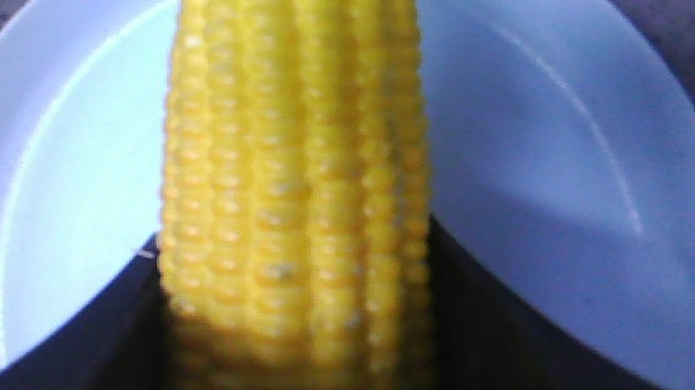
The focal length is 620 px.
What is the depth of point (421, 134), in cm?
10.4
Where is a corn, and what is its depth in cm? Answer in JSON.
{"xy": [295, 189], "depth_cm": 8.9}
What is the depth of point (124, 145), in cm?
16.7
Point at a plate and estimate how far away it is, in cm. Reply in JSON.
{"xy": [564, 123], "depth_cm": 14.1}
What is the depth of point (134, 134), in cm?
16.7
